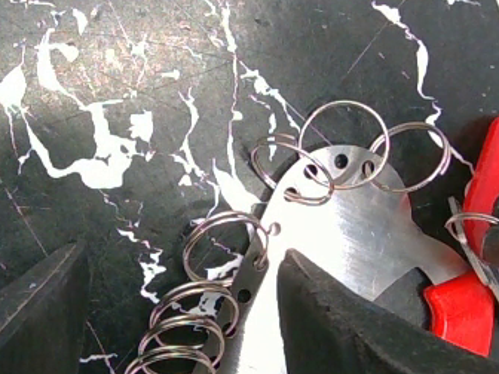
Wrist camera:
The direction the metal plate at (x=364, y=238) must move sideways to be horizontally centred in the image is left.
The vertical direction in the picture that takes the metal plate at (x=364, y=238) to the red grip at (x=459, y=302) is down.
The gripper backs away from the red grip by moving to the left.
